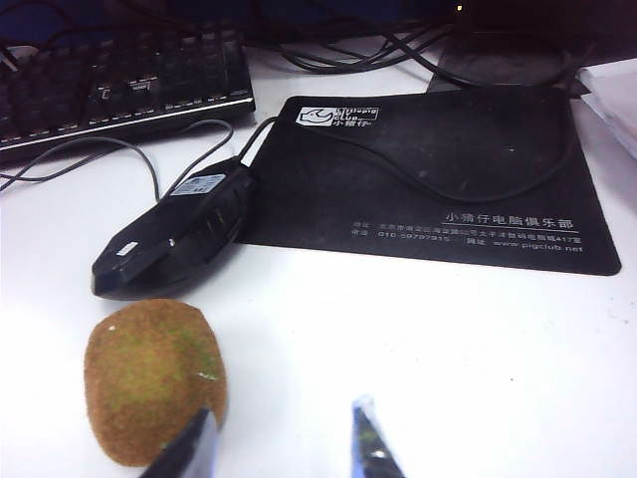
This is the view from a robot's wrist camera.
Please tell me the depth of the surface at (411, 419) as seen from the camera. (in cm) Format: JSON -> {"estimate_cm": 20.3}
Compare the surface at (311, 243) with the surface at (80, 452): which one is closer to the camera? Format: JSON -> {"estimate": "surface at (80, 452)"}
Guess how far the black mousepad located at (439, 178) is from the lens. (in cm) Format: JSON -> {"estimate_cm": 32.5}
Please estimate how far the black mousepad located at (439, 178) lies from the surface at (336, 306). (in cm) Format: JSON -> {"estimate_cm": 13.3}
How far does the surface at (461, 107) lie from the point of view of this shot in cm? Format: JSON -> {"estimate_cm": 39.5}
